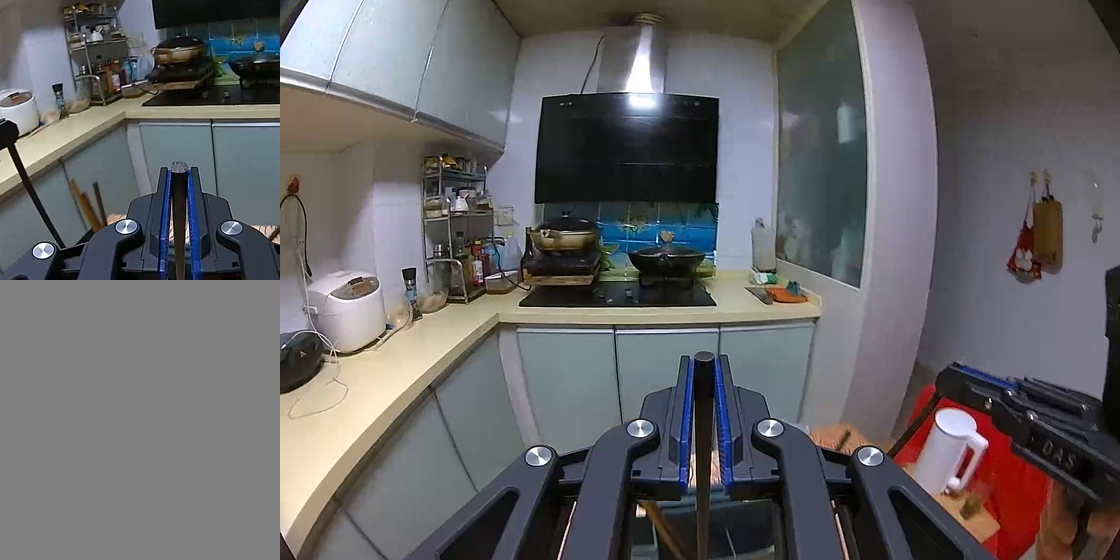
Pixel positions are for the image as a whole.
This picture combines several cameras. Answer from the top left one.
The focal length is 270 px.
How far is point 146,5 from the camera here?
5.268 feet

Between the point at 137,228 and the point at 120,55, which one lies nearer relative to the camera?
the point at 137,228

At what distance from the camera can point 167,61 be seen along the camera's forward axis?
4.269ft

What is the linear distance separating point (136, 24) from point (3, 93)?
100.7 cm

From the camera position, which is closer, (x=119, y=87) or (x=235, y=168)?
(x=235, y=168)

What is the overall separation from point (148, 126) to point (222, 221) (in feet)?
3.96

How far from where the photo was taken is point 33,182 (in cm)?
87.9

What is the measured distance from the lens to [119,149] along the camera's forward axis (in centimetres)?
133.0

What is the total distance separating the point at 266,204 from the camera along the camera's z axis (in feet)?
3.72

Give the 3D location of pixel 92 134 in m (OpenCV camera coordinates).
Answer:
(-0.201, -0.022, 1.125)

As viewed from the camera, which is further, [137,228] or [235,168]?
[235,168]

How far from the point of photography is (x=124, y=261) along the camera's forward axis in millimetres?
72

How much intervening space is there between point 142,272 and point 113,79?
158.6 centimetres

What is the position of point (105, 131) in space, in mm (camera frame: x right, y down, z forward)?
(-157, -38, 1221)

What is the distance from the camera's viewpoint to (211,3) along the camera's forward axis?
129.4 centimetres

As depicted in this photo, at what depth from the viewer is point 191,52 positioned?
125.5 cm

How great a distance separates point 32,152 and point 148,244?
0.99m
